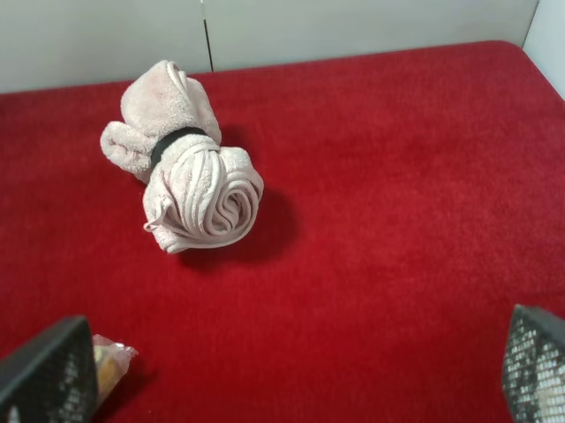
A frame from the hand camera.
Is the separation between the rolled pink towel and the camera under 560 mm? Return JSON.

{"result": true}

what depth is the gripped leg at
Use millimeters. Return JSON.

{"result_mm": null}

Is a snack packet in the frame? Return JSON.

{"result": true}

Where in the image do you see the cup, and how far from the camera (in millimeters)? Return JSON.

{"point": null, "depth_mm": null}

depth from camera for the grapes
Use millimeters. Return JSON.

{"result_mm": null}

